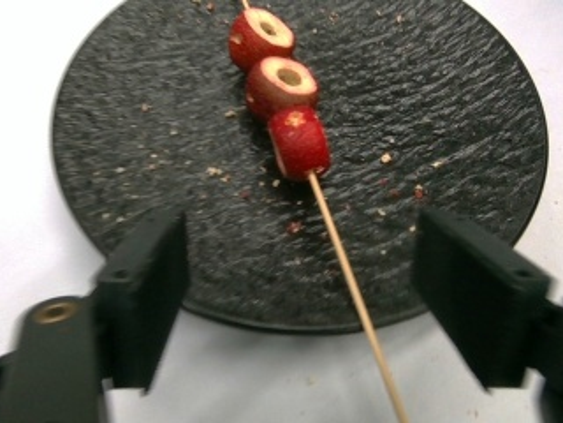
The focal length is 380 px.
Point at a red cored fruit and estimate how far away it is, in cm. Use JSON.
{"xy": [294, 126], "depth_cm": 13.9}
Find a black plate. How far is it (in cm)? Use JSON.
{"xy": [430, 101], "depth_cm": 17.5}
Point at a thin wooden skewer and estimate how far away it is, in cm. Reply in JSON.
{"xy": [349, 277], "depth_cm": 12.5}
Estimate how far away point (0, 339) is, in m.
0.141
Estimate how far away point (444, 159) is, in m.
0.160
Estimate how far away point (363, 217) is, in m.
0.149
